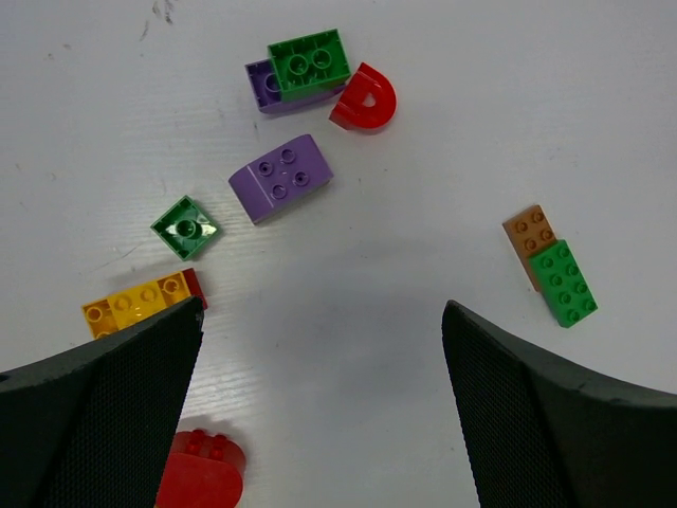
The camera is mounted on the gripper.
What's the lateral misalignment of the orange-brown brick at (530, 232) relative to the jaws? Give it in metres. 0.157 m right
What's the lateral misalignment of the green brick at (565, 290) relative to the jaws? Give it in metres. 0.183 m right
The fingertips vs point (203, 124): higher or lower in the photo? Lower
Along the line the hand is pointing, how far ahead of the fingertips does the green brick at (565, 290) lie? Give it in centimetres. Around 10.5 cm
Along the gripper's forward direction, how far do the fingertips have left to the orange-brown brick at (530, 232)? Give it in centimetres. Around 14.3 cm
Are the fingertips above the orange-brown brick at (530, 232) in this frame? No
